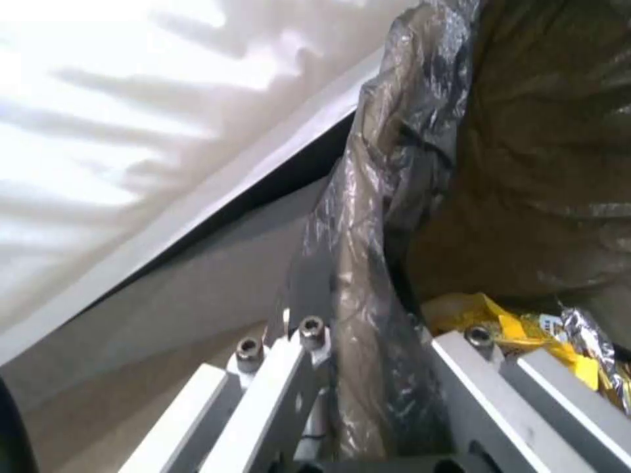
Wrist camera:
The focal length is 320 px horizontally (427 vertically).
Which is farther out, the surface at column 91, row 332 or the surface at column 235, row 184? The surface at column 91, row 332.
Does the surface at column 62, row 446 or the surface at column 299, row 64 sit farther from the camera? The surface at column 62, row 446.
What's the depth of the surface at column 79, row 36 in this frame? 25.0 centimeters.
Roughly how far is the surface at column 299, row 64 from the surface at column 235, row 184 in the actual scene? 12.4 centimeters.
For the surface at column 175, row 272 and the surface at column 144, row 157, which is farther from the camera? The surface at column 175, row 272.
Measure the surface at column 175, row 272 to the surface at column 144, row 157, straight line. 20.4 centimeters.
